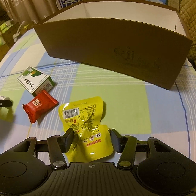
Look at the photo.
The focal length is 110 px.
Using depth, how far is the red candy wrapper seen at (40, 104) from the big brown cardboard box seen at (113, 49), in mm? 169 mm
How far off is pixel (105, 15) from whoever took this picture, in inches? 13.6 in
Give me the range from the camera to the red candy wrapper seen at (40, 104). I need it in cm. 19.5 cm
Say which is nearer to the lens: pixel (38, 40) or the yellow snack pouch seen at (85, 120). the yellow snack pouch seen at (85, 120)
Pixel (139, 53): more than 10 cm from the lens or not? yes
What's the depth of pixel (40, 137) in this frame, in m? 0.178 m
